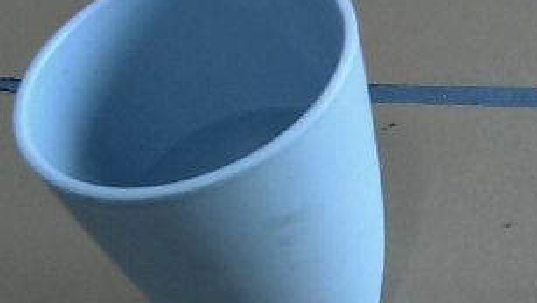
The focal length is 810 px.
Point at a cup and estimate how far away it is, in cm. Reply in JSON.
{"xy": [195, 114], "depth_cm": 23.4}
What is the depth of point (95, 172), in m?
0.21
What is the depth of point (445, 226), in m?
0.27
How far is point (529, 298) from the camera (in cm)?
24.7
